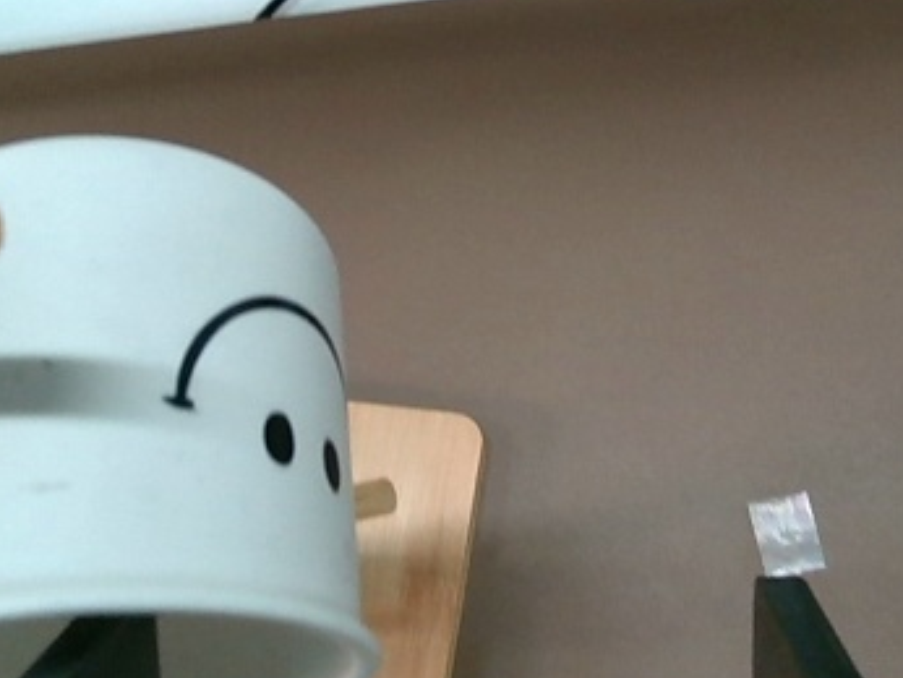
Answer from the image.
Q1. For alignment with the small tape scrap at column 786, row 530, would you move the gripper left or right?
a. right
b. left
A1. a

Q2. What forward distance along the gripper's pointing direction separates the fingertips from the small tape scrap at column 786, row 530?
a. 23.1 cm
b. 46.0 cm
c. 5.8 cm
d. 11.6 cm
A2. a

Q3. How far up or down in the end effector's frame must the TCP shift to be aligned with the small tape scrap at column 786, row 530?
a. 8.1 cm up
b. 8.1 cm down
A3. b

